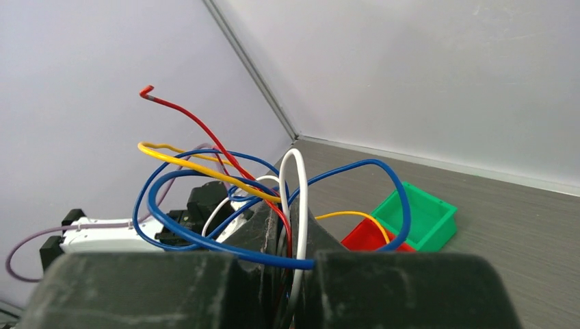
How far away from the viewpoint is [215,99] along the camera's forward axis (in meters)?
1.051

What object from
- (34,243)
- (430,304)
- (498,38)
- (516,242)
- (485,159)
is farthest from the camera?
(34,243)

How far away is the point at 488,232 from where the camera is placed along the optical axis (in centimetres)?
60.4

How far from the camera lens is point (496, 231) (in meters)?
0.598

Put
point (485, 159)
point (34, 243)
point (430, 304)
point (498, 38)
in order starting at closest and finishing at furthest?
point (430, 304) < point (498, 38) < point (485, 159) < point (34, 243)

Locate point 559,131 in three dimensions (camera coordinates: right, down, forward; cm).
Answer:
(49.3, -6.2, 53.8)

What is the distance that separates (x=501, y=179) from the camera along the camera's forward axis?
0.675 meters

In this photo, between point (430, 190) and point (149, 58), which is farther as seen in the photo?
point (149, 58)

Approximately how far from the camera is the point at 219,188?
0.474 metres

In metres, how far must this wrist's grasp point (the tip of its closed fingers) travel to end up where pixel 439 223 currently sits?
0.536

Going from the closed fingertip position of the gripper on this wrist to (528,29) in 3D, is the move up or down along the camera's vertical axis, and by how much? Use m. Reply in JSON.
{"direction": "up", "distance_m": 0.230}

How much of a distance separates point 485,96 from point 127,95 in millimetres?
935

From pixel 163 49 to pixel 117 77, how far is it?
164mm

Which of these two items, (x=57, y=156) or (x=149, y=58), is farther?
(x=149, y=58)

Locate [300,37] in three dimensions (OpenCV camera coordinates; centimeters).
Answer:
(2.5, -35.7, 82.3)

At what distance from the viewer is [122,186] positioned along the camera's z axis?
36.55 inches

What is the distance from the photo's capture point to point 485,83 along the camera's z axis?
567 millimetres

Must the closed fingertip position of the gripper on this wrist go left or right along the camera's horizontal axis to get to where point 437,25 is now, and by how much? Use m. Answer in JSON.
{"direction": "right", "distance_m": 0.275}

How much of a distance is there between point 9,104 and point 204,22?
0.577m

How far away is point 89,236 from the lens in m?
0.513

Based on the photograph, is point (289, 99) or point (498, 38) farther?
point (289, 99)

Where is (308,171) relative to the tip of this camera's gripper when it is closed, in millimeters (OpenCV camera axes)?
(63, 5, 894)

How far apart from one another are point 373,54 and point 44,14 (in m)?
0.822

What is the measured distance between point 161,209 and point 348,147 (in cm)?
68.5

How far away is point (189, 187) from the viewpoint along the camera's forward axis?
1062 millimetres

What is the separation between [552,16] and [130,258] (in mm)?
606

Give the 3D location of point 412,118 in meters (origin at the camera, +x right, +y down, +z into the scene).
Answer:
(0.314, -0.120, 0.763)
